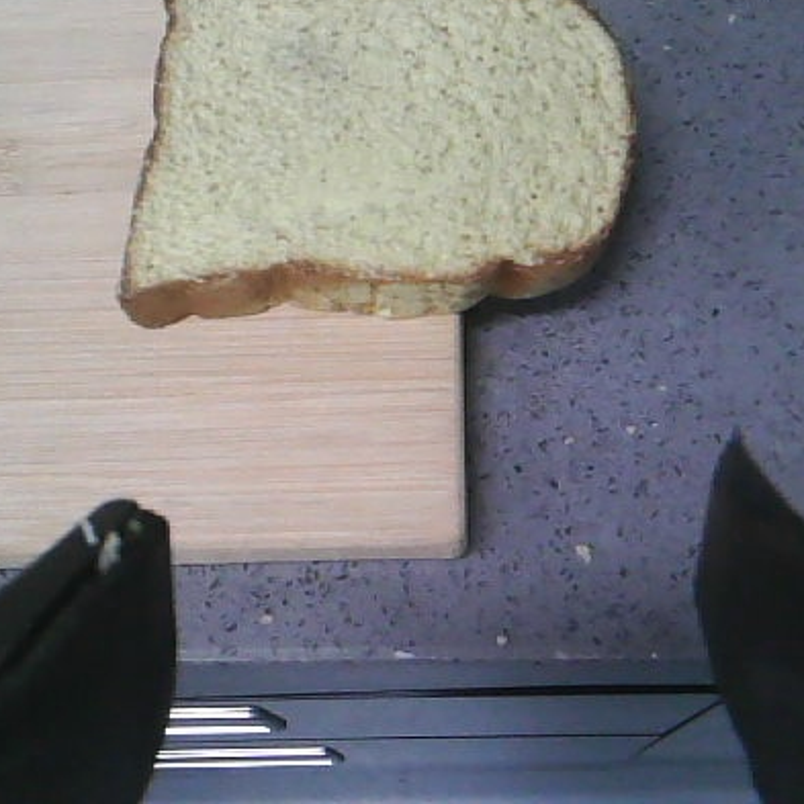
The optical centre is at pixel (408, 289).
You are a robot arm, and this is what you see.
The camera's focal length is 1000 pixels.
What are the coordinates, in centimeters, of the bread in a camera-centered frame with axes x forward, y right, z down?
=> (28.7, -0.6, -4.0)
